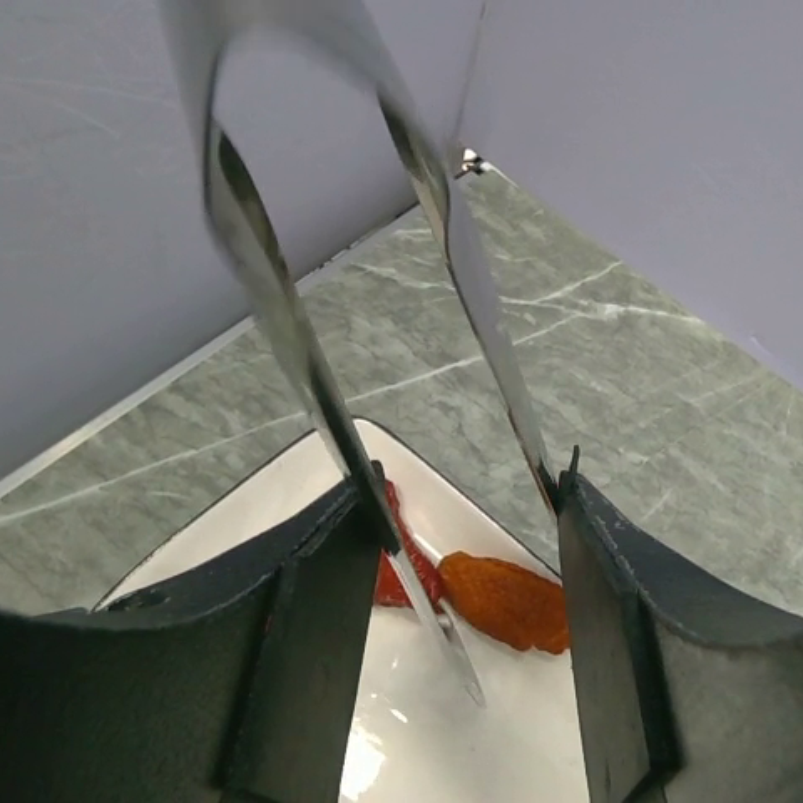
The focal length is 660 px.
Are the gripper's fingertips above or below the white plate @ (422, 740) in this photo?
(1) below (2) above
(2)

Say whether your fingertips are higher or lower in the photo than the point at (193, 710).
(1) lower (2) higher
(2)

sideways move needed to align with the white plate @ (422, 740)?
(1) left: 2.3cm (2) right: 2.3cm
(1)

